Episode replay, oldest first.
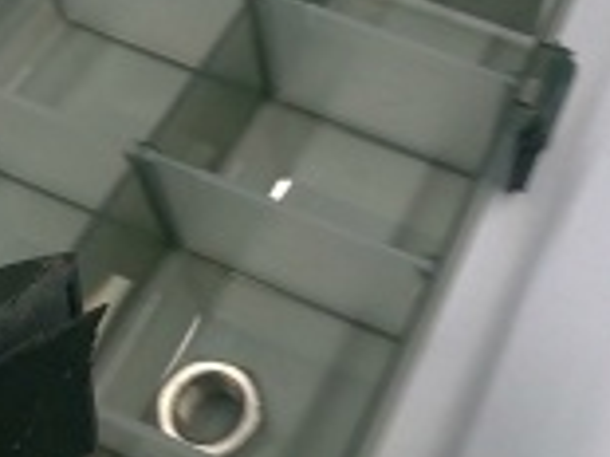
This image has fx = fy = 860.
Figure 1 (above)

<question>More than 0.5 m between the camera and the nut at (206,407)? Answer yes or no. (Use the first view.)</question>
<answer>No</answer>
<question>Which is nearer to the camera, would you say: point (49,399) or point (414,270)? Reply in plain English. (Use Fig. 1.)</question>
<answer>Looking at point (49,399) and point (414,270), the camera sits closer to point (49,399).</answer>
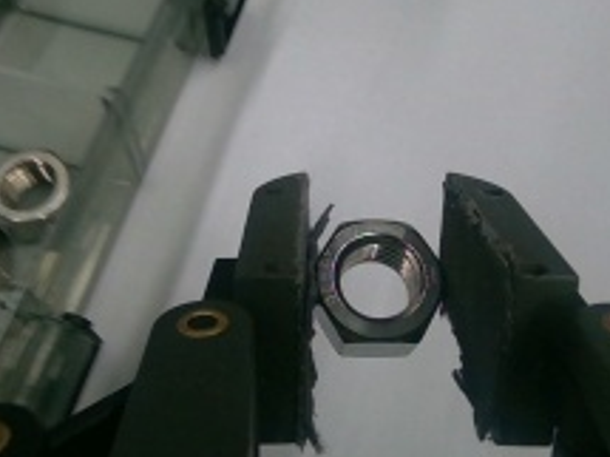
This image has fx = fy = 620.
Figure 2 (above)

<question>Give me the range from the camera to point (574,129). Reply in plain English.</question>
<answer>The depth of point (574,129) is 0.193 m.</answer>
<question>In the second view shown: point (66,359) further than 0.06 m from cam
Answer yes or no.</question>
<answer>Yes</answer>
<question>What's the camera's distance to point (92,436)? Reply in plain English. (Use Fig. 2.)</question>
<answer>The estimated depth of point (92,436) from the camera is 0.067 m.</answer>
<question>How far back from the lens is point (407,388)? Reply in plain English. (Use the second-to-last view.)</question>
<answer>Point (407,388) appears at a camera distance of 0.193 m.</answer>
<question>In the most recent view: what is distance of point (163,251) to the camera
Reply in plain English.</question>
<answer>The image puts point (163,251) at a depth of 0.170 m.</answer>
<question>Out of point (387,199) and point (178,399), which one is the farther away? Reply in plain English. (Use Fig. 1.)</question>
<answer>Of point (387,199) and point (178,399), the more distant from the viewpoint is point (387,199).</answer>
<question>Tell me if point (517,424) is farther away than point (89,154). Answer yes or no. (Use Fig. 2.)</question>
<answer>No</answer>
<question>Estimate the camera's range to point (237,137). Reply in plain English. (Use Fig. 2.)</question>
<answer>Point (237,137) appears at a camera distance of 0.185 m.</answer>
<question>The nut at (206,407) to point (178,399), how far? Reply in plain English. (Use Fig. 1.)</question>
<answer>Taking depth into account, the nut at (206,407) and point (178,399) are 0.008 m apart.</answer>
